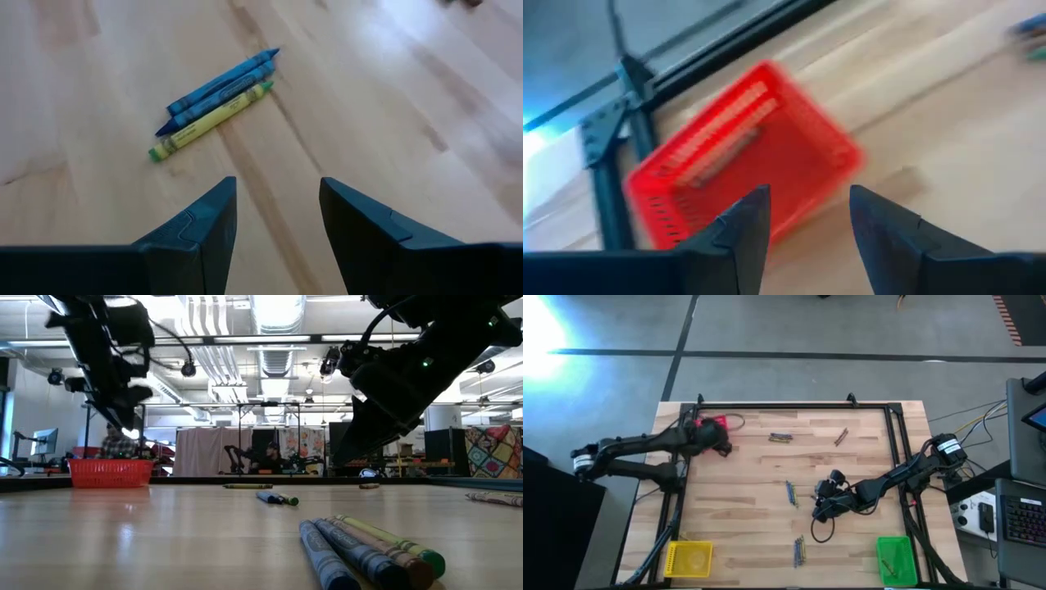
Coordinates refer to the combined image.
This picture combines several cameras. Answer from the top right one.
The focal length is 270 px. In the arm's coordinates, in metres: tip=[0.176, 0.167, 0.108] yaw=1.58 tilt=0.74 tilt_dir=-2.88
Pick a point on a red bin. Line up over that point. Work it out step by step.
Red bin: pixel (744, 151)
Going straight down, the gripper lands at: (831, 223)
Offset right in the image: about -0.078 m
Offset up in the image: about 0.067 m
Image right, in the arm's axes = (cos(yaw), sin(yaw)) = (cos(1.58), sin(1.58)) = (-0.009, 1.000)
Image up, in the arm's axes = (-sin(yaw), cos(yaw)) = (-1.000, -0.009)
Move = offset right * image right + offset up * image up = -0.078 * (-0.009, 1.000) + 0.067 * (-1.000, -0.009) = (-0.066, -0.079) m
New position = tip + move = (0.176, 0.167) + (-0.066, -0.079) = (0.110, 0.088) m
Length of the move = sqrt((-0.066)^2 + (-0.079)^2) = 0.103 m
Lined up to begin with (within 0.02 m)? 0.103 >= 0.02, so no
